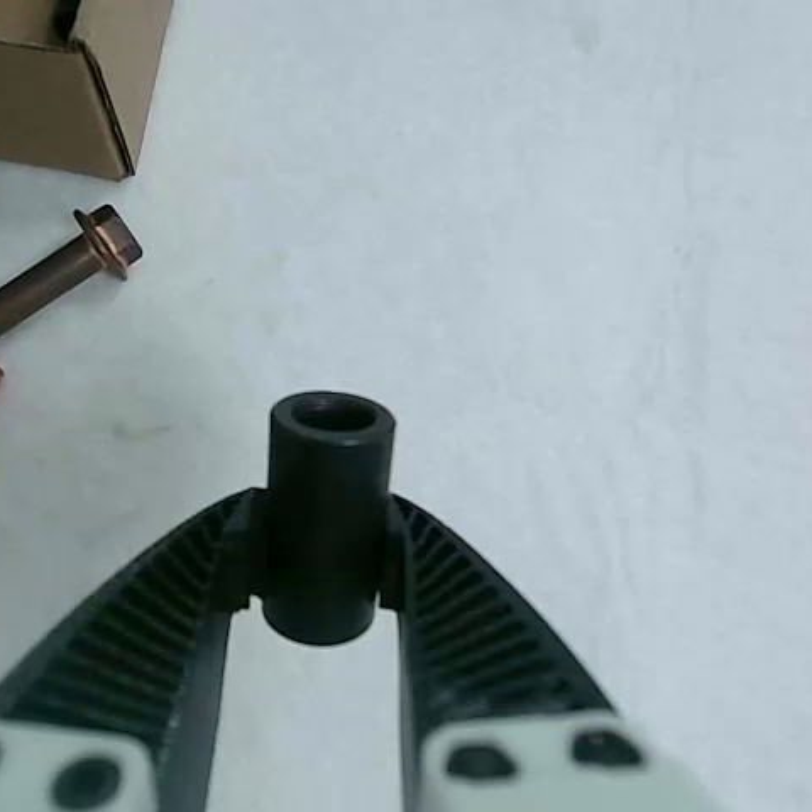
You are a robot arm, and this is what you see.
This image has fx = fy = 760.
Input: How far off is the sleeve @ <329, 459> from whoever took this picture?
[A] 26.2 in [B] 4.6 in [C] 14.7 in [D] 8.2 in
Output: B
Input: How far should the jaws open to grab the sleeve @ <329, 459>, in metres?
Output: 0.019 m
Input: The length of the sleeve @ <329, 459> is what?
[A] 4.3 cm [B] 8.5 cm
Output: A
